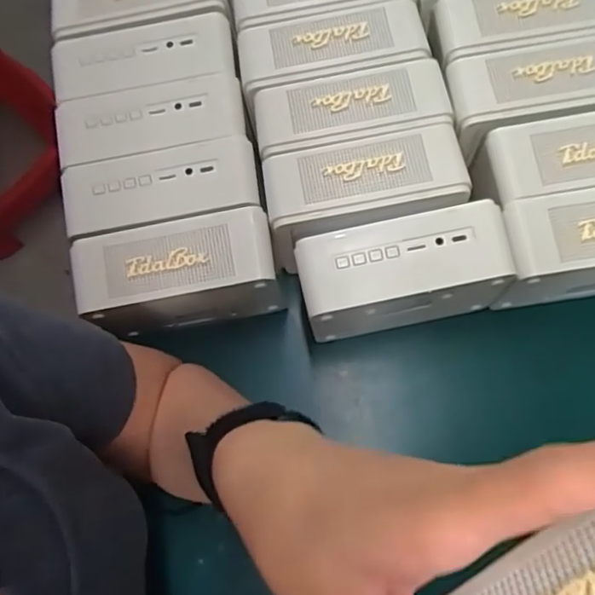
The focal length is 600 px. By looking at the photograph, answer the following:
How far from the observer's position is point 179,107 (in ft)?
1.422

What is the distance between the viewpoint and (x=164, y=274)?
1.317 ft

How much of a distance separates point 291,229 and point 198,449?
7.23 inches

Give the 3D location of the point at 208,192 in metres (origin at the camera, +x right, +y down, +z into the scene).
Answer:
(-0.062, -0.073, 0.415)

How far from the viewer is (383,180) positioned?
0.407 metres

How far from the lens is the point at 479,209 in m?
0.396

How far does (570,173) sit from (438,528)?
0.308 metres

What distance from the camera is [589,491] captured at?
140mm

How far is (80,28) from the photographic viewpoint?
0.461 m

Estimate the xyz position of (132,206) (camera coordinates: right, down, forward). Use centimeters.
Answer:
(-11.5, -6.3, 41.7)

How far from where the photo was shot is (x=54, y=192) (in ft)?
3.736

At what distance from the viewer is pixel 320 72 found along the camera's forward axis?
43.5 centimetres

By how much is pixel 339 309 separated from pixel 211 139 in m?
0.156

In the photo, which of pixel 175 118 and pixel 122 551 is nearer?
pixel 122 551

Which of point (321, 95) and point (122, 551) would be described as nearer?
point (122, 551)

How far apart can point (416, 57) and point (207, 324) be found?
258 millimetres

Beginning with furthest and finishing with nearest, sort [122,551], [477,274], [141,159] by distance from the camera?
[141,159] > [477,274] > [122,551]

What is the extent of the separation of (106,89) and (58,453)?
0.282m

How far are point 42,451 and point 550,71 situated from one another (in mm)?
396

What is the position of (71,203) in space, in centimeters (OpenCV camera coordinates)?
(-15.8, -6.6, 42.0)

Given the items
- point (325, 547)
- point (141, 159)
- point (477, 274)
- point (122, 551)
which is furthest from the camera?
point (141, 159)

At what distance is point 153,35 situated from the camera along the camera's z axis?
0.451 metres

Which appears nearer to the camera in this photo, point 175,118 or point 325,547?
point 325,547
